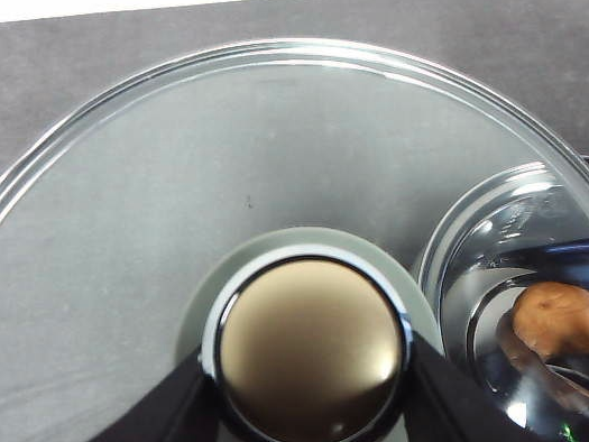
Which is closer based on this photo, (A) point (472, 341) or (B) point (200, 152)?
(A) point (472, 341)

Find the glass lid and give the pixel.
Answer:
[169, 239]

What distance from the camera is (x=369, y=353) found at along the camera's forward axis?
102mm

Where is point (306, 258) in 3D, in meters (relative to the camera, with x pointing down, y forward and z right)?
(0.008, 0.112, 0.003)

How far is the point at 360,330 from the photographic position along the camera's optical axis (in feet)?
0.340

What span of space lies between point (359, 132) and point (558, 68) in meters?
0.240

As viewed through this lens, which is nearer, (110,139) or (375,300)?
(375,300)

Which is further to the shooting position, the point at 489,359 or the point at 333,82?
the point at 333,82

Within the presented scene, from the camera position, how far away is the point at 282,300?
0.107 metres

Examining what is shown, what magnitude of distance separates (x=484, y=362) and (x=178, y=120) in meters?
0.401

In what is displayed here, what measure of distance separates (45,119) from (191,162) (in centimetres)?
17.7

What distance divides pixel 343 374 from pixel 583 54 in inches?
24.22

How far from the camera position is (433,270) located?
0.335 metres

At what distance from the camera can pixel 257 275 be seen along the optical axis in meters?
0.110

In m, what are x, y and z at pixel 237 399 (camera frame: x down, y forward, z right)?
(0.035, 0.101, -0.011)

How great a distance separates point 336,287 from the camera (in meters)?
0.107

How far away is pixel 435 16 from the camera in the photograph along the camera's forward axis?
0.621 m

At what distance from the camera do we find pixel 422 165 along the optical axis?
0.527 meters
